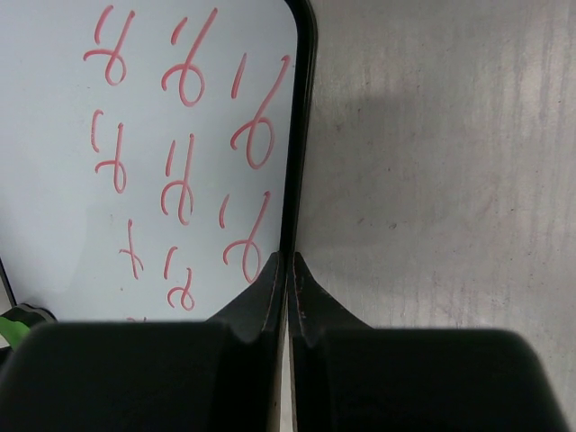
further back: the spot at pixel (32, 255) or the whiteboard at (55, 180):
The spot at pixel (32, 255).
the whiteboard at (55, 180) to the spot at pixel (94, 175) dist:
3.2 cm.
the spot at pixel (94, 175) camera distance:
18.8 cm.
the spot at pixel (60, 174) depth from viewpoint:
19.7 cm.
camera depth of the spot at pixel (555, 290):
12.0 cm.
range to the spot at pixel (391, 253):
13.6 cm.
